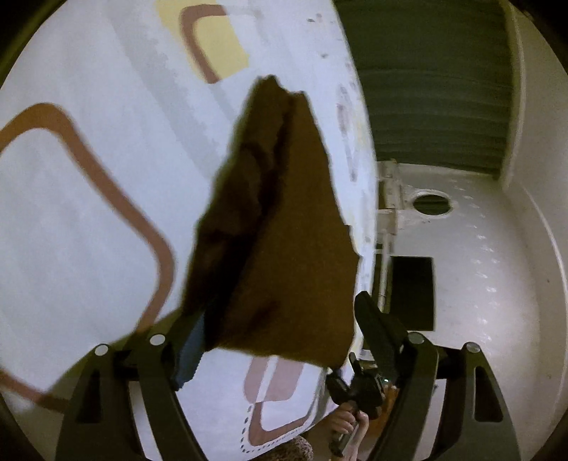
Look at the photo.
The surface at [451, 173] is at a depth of 2.74 m.
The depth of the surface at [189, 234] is 0.09 m.
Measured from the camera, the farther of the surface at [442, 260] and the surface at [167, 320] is the surface at [442, 260].
